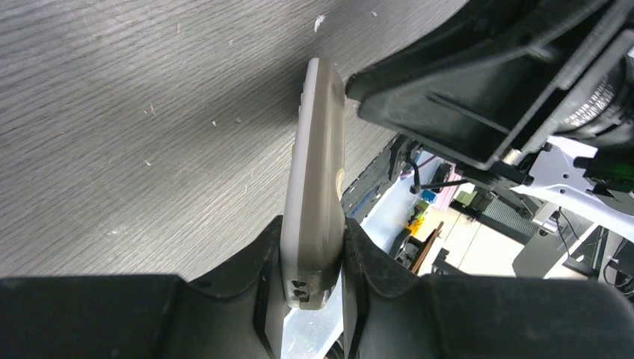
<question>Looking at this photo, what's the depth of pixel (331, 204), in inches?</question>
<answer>4.6 inches</answer>
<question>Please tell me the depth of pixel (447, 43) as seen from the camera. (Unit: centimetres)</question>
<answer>18.3 centimetres</answer>
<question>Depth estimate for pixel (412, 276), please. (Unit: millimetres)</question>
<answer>77 millimetres</answer>
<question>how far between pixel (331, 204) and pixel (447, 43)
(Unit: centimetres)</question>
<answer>13.0 centimetres</answer>
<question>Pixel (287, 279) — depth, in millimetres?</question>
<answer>106 millimetres</answer>
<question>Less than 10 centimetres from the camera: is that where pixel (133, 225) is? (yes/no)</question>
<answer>no</answer>
